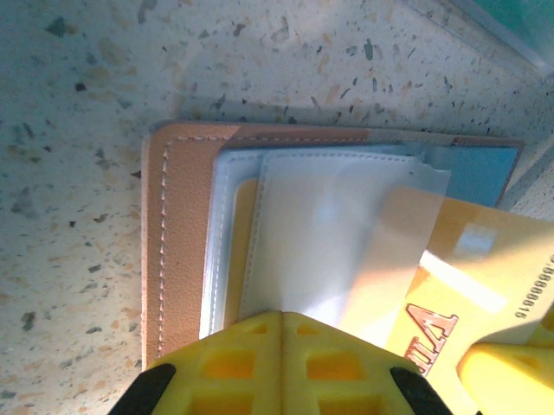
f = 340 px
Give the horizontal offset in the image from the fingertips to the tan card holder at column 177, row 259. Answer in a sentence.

The left/right gap between the gripper fingers and the tan card holder at column 177, row 259 measures 2 centimeters to the left.

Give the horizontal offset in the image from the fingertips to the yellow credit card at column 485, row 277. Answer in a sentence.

The left/right gap between the gripper fingers and the yellow credit card at column 485, row 277 measures 6 centimeters to the right.

